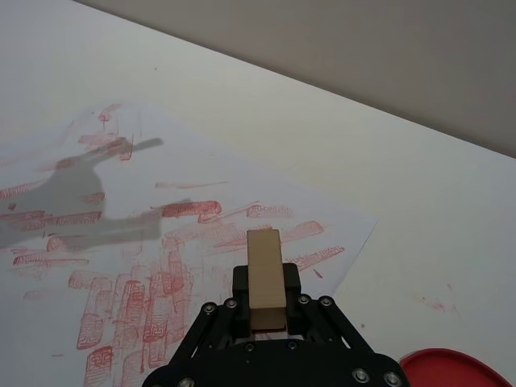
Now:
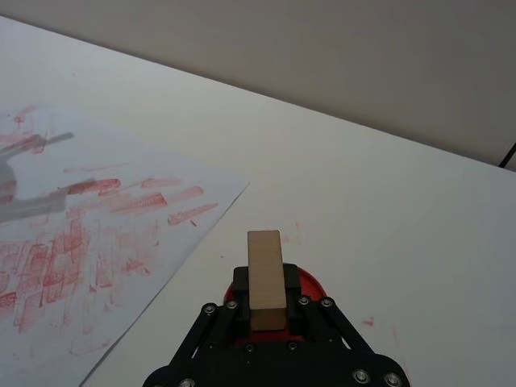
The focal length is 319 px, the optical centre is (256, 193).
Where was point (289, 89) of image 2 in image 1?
[409, 105]
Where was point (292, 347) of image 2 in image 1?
on the gripper
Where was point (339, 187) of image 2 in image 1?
[493, 240]
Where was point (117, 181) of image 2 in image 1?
[217, 204]
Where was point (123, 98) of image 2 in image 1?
[213, 102]
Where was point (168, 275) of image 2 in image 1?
hidden
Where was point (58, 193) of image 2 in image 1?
[151, 215]
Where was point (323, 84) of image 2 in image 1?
[458, 104]
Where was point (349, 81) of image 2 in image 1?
[499, 104]
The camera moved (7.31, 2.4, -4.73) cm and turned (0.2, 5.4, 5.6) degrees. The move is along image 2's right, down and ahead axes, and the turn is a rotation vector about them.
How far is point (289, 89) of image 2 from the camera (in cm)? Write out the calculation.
Match in image 1: (409, 105)
Lens distortion: small
Without the rotation = (409, 105) rotated by (-0.2, -5.4, -5.6) degrees = (365, 97)
Parallax in x = 365 − 289 = 76 px
Pixels from centre = 365 − 256 = 109 px
Depth = (focal length × move right − pixels from centre × move ahead) ÷ parallax = (319 × 7.31 − 109 × (-4.73)) ÷ 76 = (2331.89 − (-515.57)) ÷ 76 = 2847.46 ÷ 76 = 37.5 cm
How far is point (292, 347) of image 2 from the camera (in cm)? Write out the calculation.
Match in image 1: it moves with the camera, so can't triangulate
Depth by eye ≈ 10.9 cm
